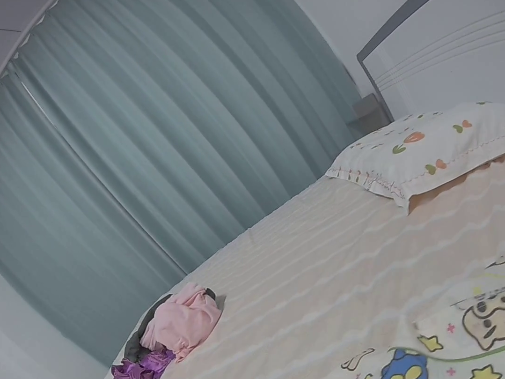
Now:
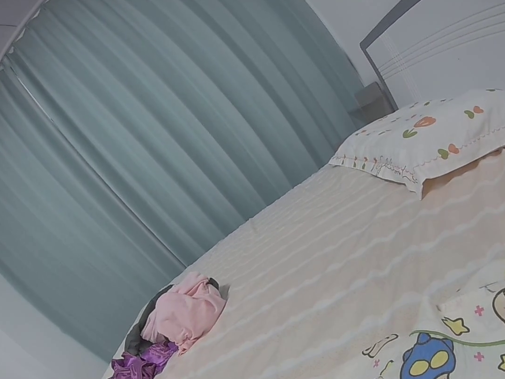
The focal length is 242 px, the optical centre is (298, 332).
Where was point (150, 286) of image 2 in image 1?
[149, 291]
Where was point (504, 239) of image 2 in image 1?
[483, 255]
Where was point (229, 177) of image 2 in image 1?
[228, 186]
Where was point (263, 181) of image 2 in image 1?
[262, 190]
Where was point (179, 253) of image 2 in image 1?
[178, 260]
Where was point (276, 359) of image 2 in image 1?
[265, 369]
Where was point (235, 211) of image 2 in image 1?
[235, 220]
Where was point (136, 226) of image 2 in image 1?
[137, 233]
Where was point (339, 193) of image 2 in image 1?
[333, 206]
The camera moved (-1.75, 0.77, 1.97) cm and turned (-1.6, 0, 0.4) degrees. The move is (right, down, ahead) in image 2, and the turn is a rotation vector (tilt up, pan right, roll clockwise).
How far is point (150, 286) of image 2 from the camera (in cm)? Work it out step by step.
In image 1: (149, 291)
Lens distortion: too large to triangulate
Estimated depth ≈ 172.7 cm
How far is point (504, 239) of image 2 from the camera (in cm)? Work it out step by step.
In image 1: (483, 255)
Lens distortion: too large to triangulate
Estimated depth ≈ 21.6 cm
